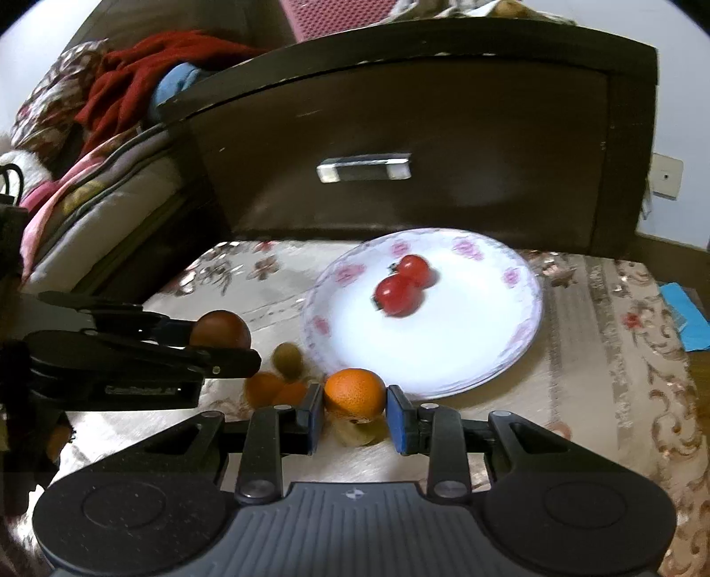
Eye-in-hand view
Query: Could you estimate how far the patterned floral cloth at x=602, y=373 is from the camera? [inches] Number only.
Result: 7
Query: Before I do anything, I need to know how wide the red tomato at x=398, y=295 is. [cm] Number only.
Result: 3
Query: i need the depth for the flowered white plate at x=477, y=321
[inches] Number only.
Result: 9
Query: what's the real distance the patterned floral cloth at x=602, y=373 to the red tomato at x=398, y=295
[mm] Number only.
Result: 170
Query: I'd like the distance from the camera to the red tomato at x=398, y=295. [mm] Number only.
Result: 256
